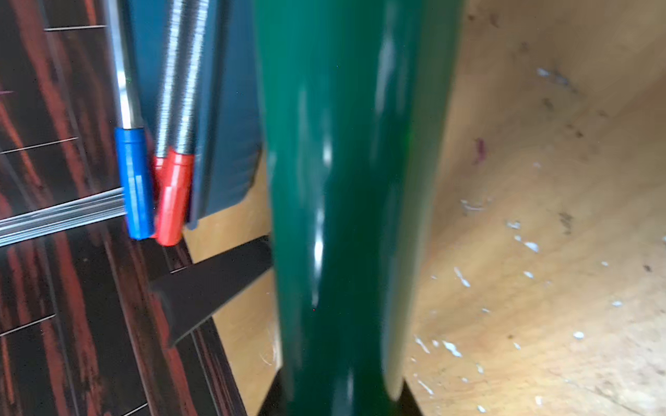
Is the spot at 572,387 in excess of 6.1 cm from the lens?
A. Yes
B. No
A
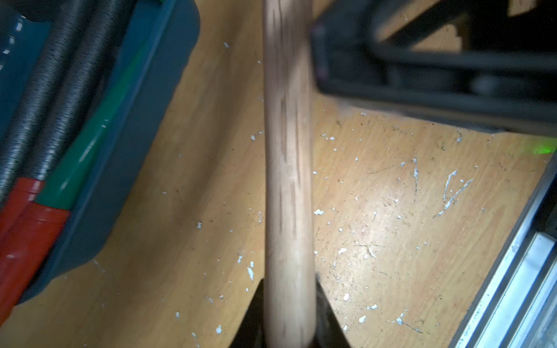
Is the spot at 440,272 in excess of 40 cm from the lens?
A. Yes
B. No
B
